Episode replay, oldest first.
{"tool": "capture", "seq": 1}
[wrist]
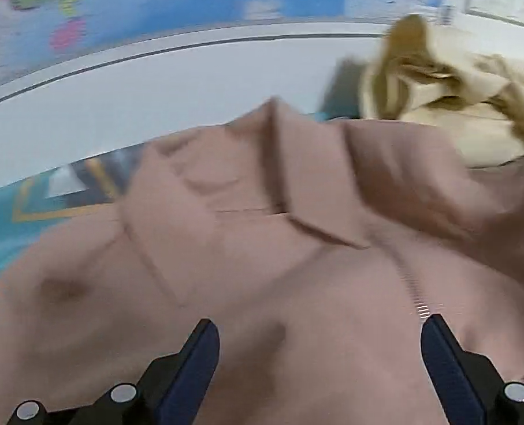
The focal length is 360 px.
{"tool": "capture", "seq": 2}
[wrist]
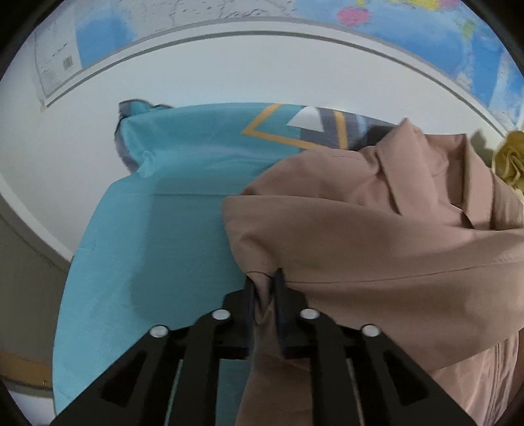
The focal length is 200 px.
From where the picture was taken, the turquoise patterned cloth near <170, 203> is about 18 cm away.
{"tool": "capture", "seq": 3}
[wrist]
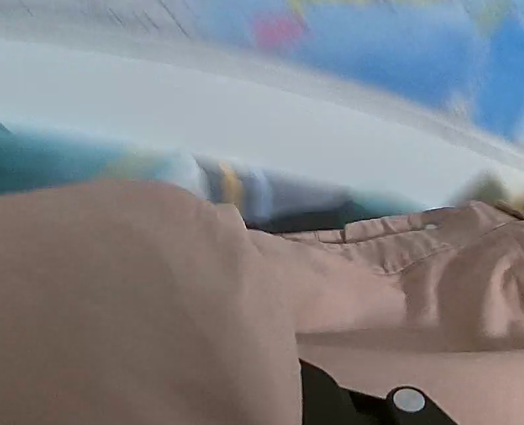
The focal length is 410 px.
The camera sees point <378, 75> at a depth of 31 cm.
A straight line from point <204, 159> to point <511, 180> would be 35 cm long.
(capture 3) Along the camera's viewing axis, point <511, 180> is 41 cm out.
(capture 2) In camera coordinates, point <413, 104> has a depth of 17 cm.
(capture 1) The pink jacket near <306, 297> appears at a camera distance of 21 cm.
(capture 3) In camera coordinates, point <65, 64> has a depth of 28 cm.
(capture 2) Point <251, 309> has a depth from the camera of 9 cm.
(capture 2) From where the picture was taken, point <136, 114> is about 20 cm away.
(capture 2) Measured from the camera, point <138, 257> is 15 cm away.
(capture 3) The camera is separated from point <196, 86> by 31 cm.
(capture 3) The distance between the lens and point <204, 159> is 35 cm.
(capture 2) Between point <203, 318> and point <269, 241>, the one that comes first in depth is point <203, 318>.
